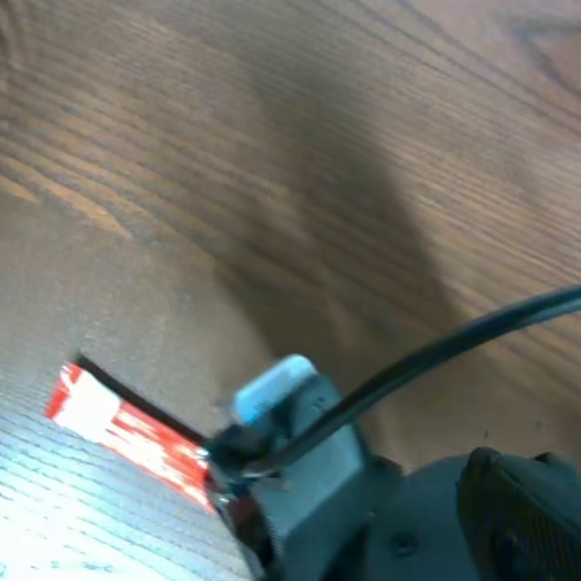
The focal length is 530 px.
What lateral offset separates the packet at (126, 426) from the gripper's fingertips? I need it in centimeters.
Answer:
It comes to 5.5 cm left.
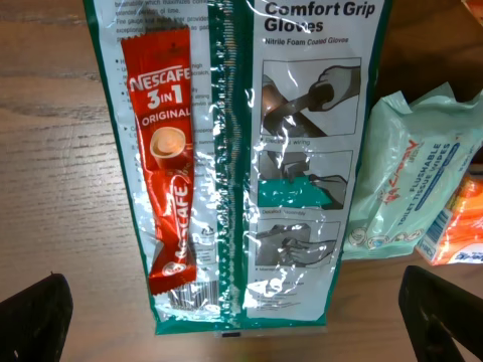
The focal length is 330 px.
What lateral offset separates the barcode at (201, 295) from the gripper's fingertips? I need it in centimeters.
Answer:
It comes to 2.0 cm left.
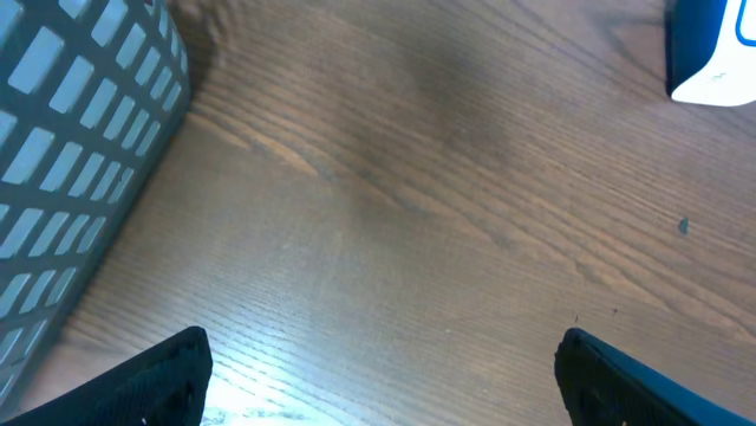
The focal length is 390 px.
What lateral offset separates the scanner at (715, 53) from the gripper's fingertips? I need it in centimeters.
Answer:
It comes to 28.3 cm right.
